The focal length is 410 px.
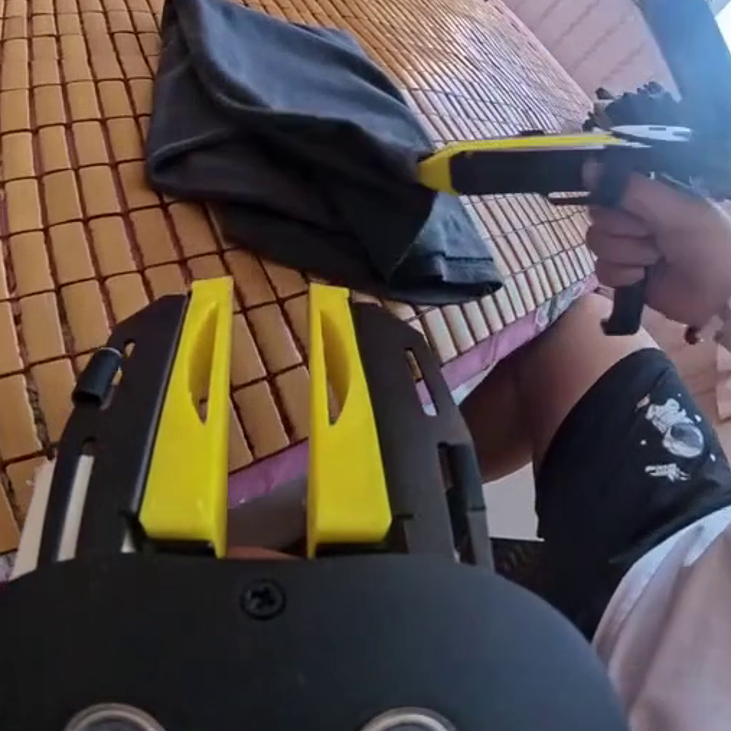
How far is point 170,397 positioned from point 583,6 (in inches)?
72.65

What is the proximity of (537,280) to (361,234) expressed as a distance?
21.9 cm

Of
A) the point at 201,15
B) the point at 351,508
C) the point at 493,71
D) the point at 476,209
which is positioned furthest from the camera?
the point at 493,71

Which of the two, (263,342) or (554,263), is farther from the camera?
(554,263)

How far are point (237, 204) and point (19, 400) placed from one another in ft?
0.520

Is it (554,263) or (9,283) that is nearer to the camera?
(9,283)

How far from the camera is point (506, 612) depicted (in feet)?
0.184

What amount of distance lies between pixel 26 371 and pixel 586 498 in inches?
15.65

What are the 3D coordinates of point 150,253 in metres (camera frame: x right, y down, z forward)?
(-0.111, -0.056, 0.184)

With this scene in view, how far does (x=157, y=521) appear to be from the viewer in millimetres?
61

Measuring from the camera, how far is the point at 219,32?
20.9 centimetres

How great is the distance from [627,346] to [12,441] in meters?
0.504

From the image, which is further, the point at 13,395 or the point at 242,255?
the point at 242,255

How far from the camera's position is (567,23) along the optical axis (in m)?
1.105

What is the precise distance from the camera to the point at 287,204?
218mm

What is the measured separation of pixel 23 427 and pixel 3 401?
0.049 ft

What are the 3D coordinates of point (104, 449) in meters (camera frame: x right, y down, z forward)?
(-0.048, 0.018, 0.067)

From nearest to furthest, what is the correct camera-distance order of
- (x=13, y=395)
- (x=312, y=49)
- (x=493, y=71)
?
(x=13, y=395), (x=312, y=49), (x=493, y=71)

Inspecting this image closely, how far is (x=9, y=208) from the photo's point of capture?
143mm

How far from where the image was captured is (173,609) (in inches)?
1.87

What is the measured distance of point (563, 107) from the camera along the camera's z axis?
0.679 meters

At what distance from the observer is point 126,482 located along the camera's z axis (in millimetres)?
64

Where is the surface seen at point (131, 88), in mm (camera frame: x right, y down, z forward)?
(-153, -184, 197)
